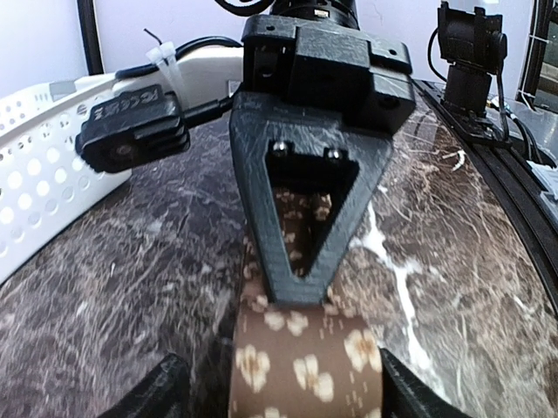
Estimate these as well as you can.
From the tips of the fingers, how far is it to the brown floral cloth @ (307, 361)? Roughly 29 mm.
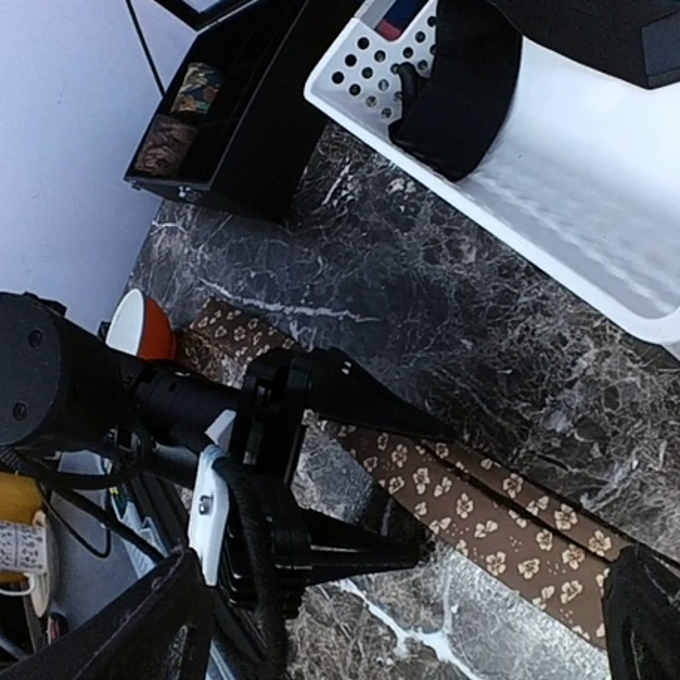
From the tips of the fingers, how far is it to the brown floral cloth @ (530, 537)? Roughly 142 mm.
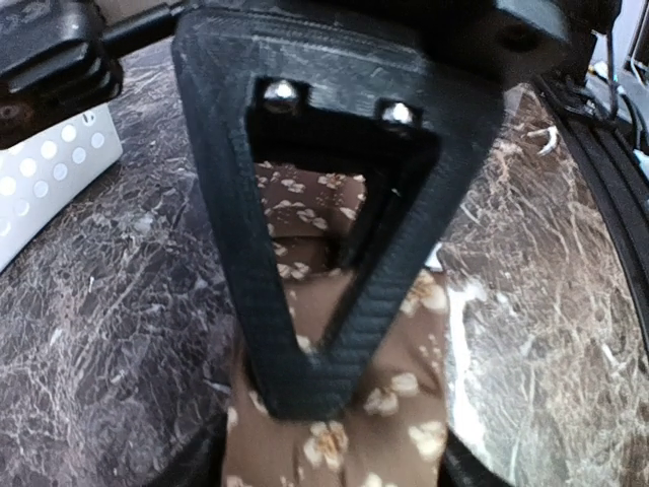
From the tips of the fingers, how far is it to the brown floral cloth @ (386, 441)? Roughly 40 mm.
